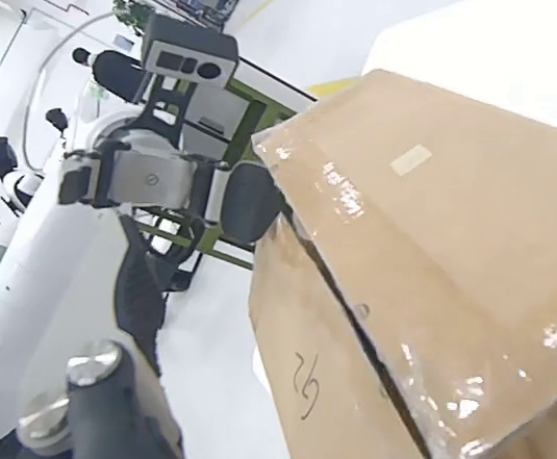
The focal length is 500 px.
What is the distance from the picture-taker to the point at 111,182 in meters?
0.37

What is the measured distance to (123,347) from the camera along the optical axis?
0.296ft

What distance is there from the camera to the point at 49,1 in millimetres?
6269

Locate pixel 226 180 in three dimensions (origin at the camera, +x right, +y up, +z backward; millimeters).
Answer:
(-41, 37, -380)

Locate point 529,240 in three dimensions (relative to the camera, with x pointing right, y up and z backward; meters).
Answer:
(0.086, -0.005, -0.164)

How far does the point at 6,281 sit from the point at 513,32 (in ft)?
1.87

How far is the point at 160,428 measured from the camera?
83mm

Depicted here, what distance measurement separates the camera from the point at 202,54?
1.232 feet

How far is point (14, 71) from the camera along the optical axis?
6.32m

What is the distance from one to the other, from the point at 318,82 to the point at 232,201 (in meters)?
2.70

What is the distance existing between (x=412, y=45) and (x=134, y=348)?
673mm

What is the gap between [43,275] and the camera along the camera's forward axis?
0.52 m

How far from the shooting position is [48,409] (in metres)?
0.09

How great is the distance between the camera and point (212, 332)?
9.438 feet

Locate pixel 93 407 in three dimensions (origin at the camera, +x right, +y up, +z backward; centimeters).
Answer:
(-2.7, -2.6, -8.1)

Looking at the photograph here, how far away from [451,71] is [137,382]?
0.57m
